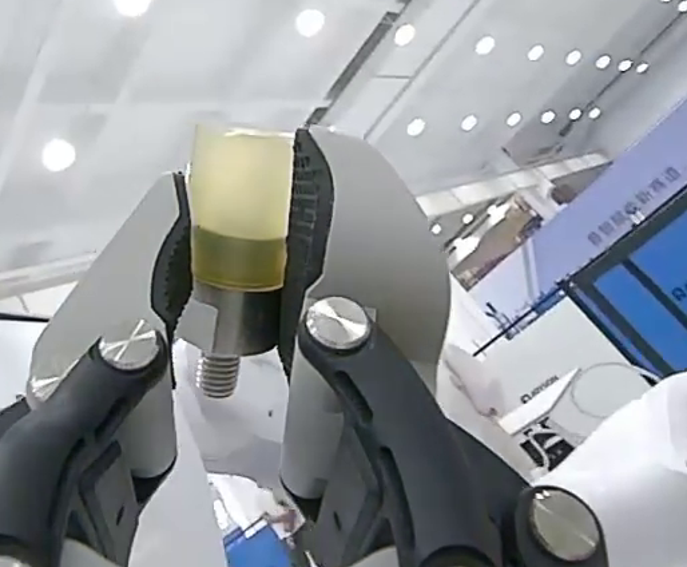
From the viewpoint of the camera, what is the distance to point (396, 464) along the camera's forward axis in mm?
78

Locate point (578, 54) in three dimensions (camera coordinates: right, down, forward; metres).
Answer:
(2.220, -2.148, 6.243)

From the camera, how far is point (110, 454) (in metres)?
0.086

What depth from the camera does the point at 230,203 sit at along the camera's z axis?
0.117 metres

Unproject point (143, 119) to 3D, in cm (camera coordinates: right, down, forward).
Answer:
(-139.5, -106.2, 420.2)

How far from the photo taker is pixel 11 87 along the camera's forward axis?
333.7 cm

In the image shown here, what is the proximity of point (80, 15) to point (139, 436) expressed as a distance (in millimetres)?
3831

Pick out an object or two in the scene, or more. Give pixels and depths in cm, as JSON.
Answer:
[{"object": "yellowish bumper", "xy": [239, 223], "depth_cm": 11.8}]

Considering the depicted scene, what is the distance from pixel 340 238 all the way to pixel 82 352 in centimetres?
4.3

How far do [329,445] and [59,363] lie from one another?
0.130 feet

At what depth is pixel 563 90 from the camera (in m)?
6.434

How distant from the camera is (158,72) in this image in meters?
3.955

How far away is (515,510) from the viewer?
0.263ft

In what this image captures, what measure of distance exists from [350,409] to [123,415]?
0.096 ft

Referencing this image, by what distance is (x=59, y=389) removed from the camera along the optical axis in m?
0.084
